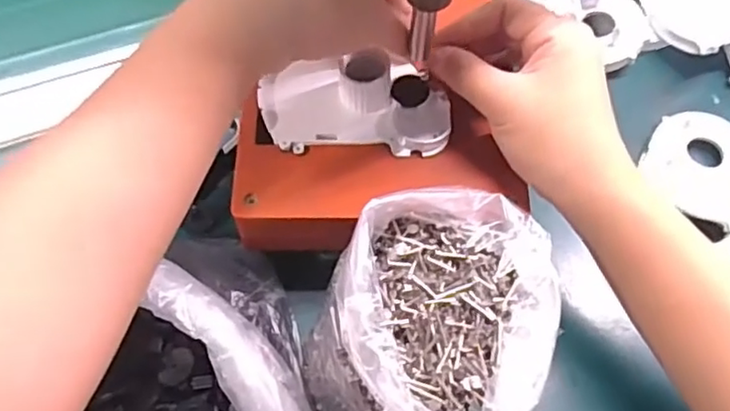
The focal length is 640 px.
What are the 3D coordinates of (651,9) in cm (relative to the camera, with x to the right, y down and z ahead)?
(20.3, -13.9, 45.4)

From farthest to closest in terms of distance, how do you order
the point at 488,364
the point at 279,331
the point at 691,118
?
the point at 691,118, the point at 279,331, the point at 488,364

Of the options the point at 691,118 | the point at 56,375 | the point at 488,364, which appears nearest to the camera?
the point at 56,375

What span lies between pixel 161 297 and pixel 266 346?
0.06m

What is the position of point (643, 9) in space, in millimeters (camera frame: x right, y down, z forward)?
(196, -137, 451)

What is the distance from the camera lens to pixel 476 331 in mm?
280

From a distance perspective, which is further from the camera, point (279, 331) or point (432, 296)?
point (279, 331)

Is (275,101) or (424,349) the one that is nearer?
(424,349)

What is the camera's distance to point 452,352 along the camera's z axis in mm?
274

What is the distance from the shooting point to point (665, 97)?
444 millimetres

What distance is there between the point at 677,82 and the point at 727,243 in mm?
123

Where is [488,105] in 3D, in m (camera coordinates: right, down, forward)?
(0.060, -0.048, 0.307)

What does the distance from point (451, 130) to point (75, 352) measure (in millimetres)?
212

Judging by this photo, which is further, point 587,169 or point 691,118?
point 691,118

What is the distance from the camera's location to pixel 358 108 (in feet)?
1.12

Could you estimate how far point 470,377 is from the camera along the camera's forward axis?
26.6 centimetres

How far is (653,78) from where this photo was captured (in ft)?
1.46

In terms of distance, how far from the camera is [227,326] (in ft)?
0.96

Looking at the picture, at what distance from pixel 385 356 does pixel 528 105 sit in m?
0.13

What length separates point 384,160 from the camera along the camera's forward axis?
1.097 feet

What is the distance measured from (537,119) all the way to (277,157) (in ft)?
0.43

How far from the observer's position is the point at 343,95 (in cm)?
34.3

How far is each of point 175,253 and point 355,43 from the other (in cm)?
14.5
